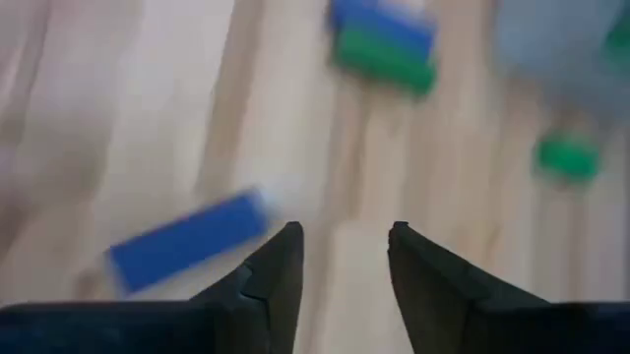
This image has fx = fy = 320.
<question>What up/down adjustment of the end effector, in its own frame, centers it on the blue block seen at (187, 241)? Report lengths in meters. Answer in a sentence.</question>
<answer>The up/down offset of the blue block seen at (187, 241) from the tool axis, in the gripper frame, is 0.032 m down.</answer>
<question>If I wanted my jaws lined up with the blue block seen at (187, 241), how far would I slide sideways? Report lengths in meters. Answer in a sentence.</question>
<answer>Laterally, the blue block seen at (187, 241) lies away from the gripper tips by 0.079 m left.</answer>
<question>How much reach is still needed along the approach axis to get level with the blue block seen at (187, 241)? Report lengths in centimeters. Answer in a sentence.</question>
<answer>Along the tool axis, the blue block seen at (187, 241) sits beyond the tool tip by 4.9 cm.</answer>
